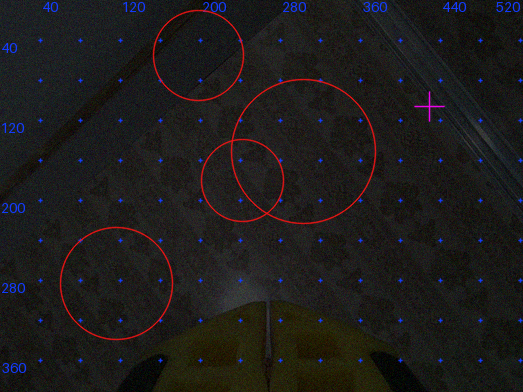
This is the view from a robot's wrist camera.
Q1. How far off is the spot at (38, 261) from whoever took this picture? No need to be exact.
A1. 649 mm

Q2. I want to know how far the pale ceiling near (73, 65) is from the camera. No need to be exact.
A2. 1887 mm

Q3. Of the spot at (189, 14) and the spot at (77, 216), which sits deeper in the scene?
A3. The spot at (189, 14)

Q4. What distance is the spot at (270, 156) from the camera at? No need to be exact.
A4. 548 mm

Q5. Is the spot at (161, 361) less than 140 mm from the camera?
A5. Yes

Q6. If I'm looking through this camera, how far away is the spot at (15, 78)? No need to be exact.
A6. 1705 mm

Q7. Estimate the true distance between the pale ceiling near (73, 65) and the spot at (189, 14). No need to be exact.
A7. 778 mm

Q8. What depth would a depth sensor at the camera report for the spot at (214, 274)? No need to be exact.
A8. 583 mm

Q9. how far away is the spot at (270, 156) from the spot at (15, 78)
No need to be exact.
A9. 1870 mm

